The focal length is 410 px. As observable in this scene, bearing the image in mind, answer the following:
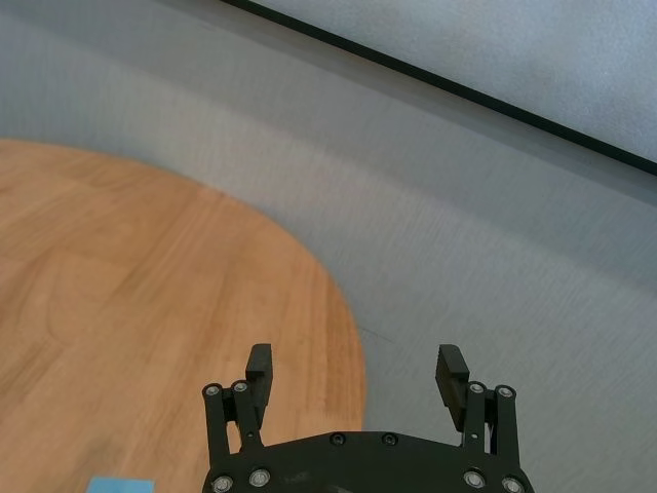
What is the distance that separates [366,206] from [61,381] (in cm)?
39.1

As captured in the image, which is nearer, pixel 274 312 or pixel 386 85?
pixel 274 312

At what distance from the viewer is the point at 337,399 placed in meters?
0.334

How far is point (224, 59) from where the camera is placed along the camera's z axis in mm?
519

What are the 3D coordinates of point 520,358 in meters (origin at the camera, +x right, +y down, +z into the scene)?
(0.276, 0.158, 0.577)

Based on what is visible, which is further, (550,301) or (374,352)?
(374,352)

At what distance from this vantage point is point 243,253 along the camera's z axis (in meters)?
0.476

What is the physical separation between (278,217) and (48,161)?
29.9cm

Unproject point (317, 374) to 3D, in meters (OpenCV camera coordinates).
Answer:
(-0.009, 0.108, 0.350)

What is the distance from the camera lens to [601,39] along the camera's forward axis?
391 mm

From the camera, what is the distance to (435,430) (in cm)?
66.9

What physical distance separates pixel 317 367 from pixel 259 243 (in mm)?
200

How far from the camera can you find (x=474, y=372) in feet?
1.986

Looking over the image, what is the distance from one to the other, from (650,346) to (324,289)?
433 millimetres

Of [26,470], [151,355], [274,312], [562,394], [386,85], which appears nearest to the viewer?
[26,470]

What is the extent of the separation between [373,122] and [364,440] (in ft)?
1.475

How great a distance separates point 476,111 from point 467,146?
41 millimetres

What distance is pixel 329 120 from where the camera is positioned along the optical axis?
1.691 feet

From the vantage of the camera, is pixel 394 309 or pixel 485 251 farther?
pixel 394 309

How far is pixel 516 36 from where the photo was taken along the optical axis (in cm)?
40.9

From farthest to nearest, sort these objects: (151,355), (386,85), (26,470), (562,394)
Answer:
(562,394) → (386,85) → (151,355) → (26,470)

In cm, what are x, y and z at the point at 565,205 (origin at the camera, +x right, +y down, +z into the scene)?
(28.3, -5.1, 48.1)

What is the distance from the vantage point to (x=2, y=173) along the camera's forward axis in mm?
448
